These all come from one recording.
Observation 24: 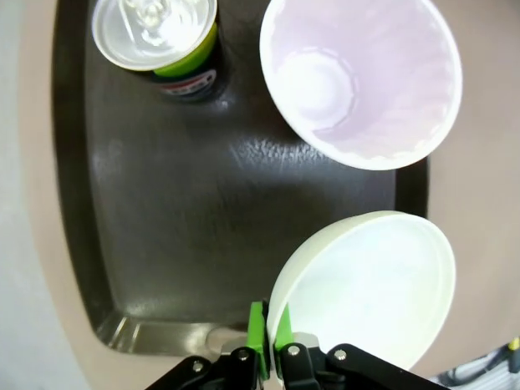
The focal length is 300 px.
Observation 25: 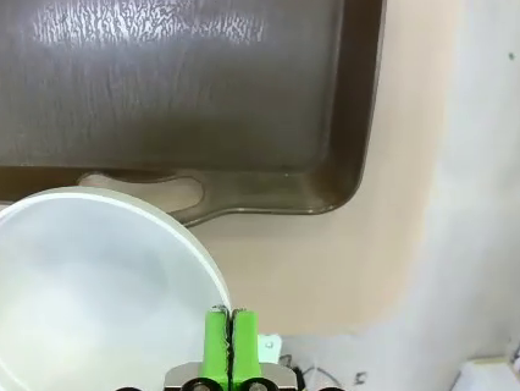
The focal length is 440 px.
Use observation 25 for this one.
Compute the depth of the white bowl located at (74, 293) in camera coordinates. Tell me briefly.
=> Close to 17.7 centimeters.
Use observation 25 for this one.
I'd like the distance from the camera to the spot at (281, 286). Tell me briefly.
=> Close to 34.2 centimeters.
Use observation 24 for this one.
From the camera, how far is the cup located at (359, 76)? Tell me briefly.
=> The depth is 20.4 centimeters.
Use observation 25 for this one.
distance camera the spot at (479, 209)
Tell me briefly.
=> 142.4 centimeters, roughly.
